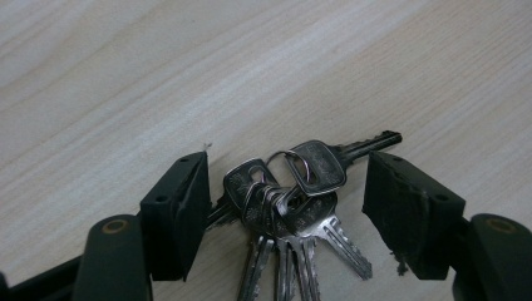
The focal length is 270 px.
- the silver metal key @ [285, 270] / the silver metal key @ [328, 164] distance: 5cm
